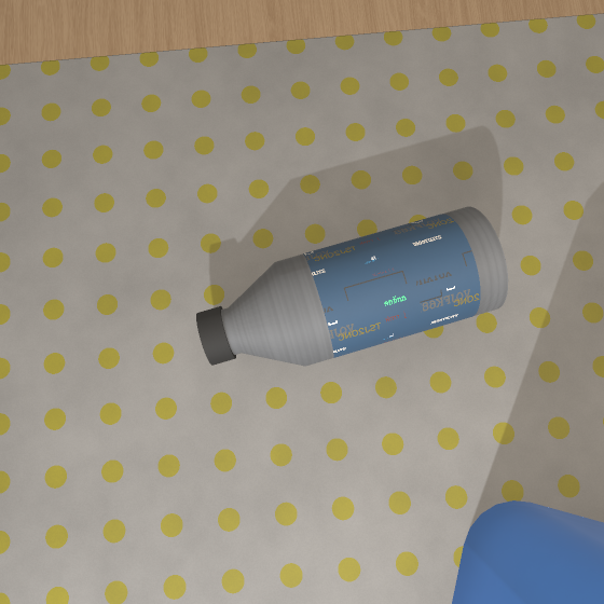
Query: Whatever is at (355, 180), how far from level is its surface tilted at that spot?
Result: approximately 0°
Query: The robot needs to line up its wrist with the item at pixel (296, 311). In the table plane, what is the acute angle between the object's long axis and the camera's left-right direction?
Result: approximately 16°
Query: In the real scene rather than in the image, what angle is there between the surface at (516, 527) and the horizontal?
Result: approximately 90°
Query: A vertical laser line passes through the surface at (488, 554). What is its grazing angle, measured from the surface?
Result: approximately 0°
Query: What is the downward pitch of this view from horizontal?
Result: approximately 81°
